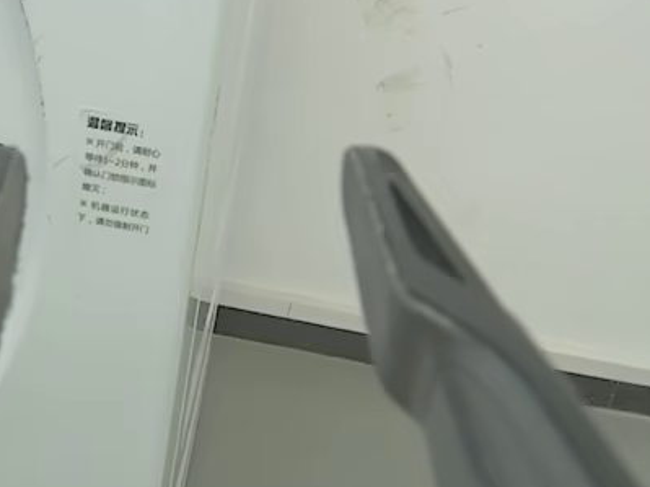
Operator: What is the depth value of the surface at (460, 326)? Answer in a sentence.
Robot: Measured from the camera, the surface at (460, 326) is 0.088 m away.
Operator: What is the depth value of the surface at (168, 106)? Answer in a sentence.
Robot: Measured from the camera, the surface at (168, 106) is 0.294 m away.
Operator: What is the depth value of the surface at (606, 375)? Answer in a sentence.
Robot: Measured from the camera, the surface at (606, 375) is 1.065 m away.
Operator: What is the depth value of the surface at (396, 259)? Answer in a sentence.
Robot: Measured from the camera, the surface at (396, 259) is 0.095 m away.
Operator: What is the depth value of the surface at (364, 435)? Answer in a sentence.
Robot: Measured from the camera, the surface at (364, 435) is 0.971 m away.
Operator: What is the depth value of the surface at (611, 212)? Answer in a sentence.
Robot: Measured from the camera, the surface at (611, 212) is 0.984 m away.
